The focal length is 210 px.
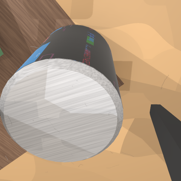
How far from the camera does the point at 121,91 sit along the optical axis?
23.6cm

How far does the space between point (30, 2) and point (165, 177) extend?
11.31 inches

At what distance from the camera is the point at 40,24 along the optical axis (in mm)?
205

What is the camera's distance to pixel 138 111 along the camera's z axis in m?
0.248

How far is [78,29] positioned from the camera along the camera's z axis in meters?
0.180

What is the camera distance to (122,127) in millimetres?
259

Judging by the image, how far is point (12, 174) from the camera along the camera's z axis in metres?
0.303

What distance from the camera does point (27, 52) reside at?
21.8 centimetres

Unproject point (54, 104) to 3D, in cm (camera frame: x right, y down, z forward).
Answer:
(-2.0, 0.8, 11.7)

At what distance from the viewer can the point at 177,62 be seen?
21.8 centimetres

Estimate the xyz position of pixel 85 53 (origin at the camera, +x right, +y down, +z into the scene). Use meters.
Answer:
(-0.003, -0.023, 0.126)

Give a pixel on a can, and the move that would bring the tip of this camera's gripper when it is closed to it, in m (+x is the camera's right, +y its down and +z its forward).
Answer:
(65, 97), offset (-0.005, -0.007, -0.015)

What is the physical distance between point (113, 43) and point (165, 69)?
0.214ft

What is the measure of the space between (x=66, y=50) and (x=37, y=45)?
0.102m
